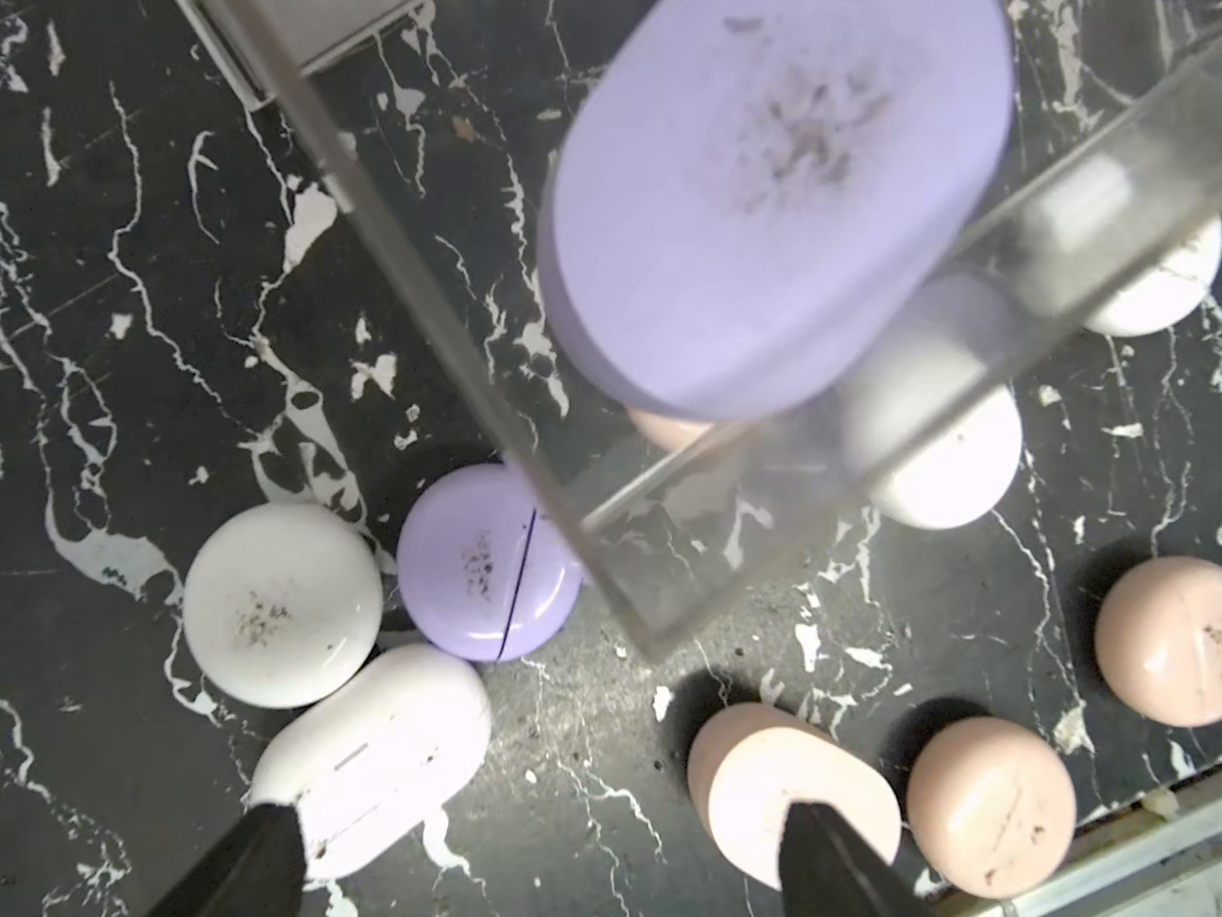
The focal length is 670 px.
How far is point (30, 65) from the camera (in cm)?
17.6
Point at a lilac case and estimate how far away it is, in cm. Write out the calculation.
Position in the image: (484, 562)
Edges: (426, 491), (535, 647)
Apparent size = √((535 − 426)² + (647 − 491)²) = 190 px
Physical size ≈ 4.8 cm
Depth = focal length × physical size / apparent size = 670 × 4.8 / 190 = 16.9 cm
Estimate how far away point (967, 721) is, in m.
0.21
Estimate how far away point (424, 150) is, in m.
0.19
